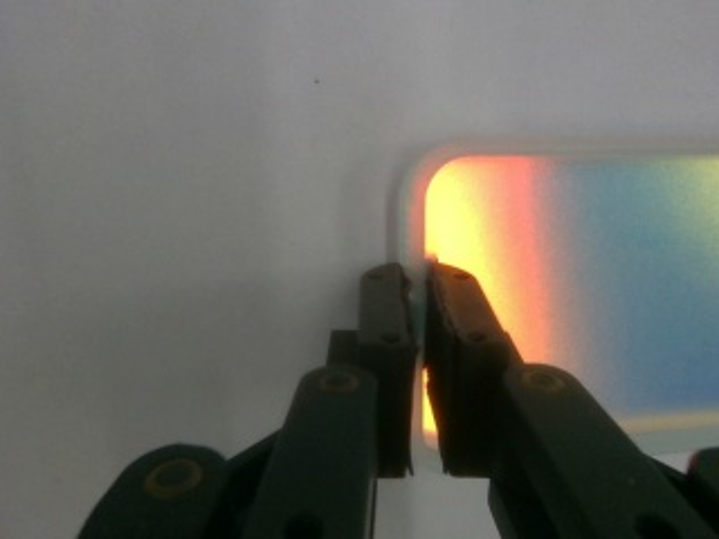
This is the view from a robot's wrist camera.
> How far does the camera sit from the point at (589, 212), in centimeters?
9.3 cm from the camera.
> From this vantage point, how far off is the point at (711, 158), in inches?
Looks like 3.7 in.
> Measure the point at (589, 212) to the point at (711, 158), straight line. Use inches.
Close to 1.1 in.
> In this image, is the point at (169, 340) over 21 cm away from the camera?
No
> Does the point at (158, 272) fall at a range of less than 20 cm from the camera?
Yes
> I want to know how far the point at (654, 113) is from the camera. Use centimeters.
It's about 9.1 cm away.
